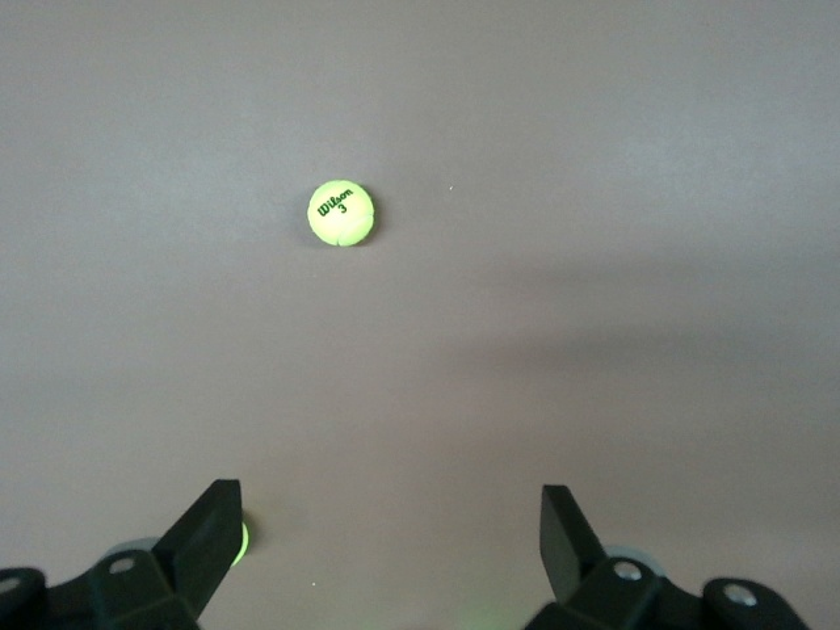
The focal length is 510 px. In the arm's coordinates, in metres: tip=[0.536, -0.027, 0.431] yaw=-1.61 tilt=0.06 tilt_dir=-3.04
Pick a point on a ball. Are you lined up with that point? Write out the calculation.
Ball: pixel (341, 213)
Going straight down, the gripper lands at: (412, 317)
Gap right in the image ≈ -0.068 m
Gap up in the image ≈ 0.117 m
Image right, in the arm's axes = (cos(yaw), sin(yaw)) = (cos(-1.61), sin(-1.61)) = (-0.039, -0.999)
Image up, in the arm's axes = (-sin(yaw), cos(yaw)) = (0.999, -0.039)
Move = gap right × image right + gap up × image up = -0.068 × (-0.039, -0.999) + 0.117 × (0.999, -0.039) = (0.120, 0.063) m
New position = tip + move = (0.536, -0.027) + (0.120, 0.063) = (0.656, 0.036) m
Length of the move = √(0.120² + 0.063²) = 0.136 m
Lined up (within 0.02 m)? 0.136 ≥ 0.02, so no
